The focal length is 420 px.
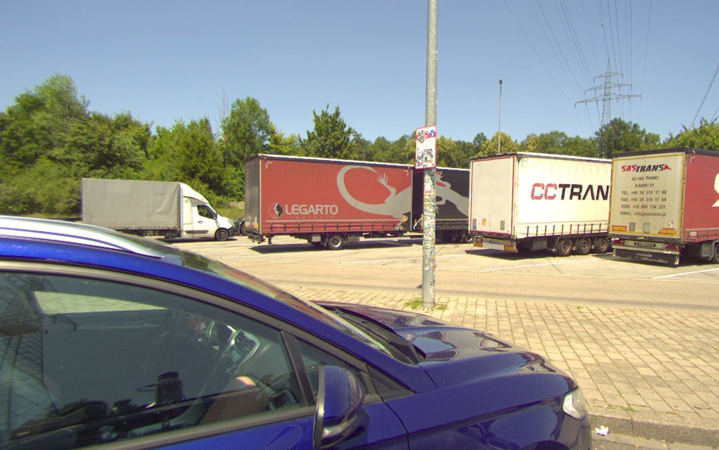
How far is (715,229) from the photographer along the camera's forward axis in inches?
601

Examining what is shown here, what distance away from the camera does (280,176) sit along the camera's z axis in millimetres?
17852

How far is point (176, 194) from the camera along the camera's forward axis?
22480mm

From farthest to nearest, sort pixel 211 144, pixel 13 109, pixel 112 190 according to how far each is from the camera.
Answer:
1. pixel 13 109
2. pixel 211 144
3. pixel 112 190

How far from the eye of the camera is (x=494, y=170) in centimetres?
1633

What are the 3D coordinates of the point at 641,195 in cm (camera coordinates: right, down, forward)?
(1035, -104, 1488)

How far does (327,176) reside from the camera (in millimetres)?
18879

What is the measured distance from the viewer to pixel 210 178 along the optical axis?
3813 centimetres

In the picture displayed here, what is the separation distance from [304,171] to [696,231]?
15.2 metres

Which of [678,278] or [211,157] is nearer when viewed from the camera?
[678,278]

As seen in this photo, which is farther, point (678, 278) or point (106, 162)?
point (106, 162)

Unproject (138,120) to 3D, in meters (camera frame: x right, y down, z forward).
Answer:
(-24.71, -11.23, 47.48)

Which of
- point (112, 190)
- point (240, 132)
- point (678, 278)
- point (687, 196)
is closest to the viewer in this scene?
point (678, 278)

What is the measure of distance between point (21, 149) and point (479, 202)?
1705 inches

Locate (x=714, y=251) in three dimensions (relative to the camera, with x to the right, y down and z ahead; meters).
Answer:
(13.70, 0.99, 15.51)

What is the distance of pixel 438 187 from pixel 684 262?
10952mm

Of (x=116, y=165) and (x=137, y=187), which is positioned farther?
(x=116, y=165)

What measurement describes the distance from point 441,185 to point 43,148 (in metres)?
43.1

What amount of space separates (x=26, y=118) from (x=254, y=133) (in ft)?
77.8

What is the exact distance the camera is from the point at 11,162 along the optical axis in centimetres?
3993

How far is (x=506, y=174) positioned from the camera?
51.8ft

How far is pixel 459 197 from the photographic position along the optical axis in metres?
22.7

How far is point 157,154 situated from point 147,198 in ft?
78.2
